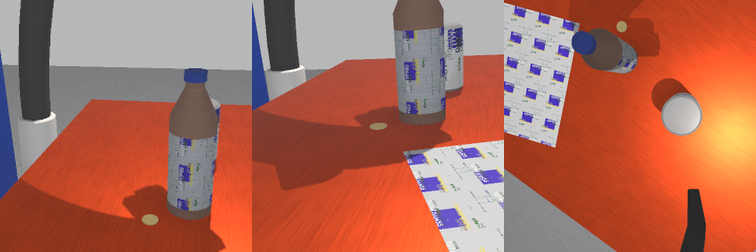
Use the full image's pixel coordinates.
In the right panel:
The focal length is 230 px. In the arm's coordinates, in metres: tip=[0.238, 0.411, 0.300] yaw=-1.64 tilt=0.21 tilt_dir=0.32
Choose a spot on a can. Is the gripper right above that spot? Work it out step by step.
Can: pixel (681, 114)
Spot straight below the gripper: (700, 111)
Gap right in the image ≈ -0.039 m
Gap up in the image ≈ 0.009 m
Image right, in the arm's axes = (cos(yaw), sin(yaw)) = (cos(-1.64), sin(-1.64)) = (-0.069, -0.998)
Image up, in the arm's axes = (-sin(yaw), cos(yaw)) = (0.998, -0.069)
Move = gap right · image right + gap up · image up = -0.039 · (-0.069, -0.998) + 0.009 · (0.998, -0.069) = (0.012, 0.038) m
New position = tip + move = (0.238, 0.411) + (0.012, 0.038) = (0.250, 0.449) m
Length of the move = √(0.012² + 0.038²) = 0.040 m
Lined up (within 0.02 m)? 0.040 ≥ 0.02, so no
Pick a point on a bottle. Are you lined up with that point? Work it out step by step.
Bottle: pixel (605, 51)
Spot straight below the gripper: (700, 111)
Gap right in the image ≈ -0.150 m
Gap up in the image ≈ 0.115 m
Image right, in the arm's axes = (cos(yaw), sin(yaw)) = (cos(-1.64), sin(-1.64)) = (-0.069, -0.998)
Image up, in the arm's axes = (-sin(yaw), cos(yaw)) = (0.998, -0.069)
Move = gap right · image right + gap up · image up = -0.150 · (-0.069, -0.998) + 0.115 · (0.998, -0.069) = (0.125, 0.142) m
New position = tip + move = (0.238, 0.411) + (0.125, 0.142) = (0.363, 0.553) m
Length of the move = √(0.125² + 0.142²) = 0.189 m
Lined up (within 0.02 m)? 0.189 ≥ 0.02, so no
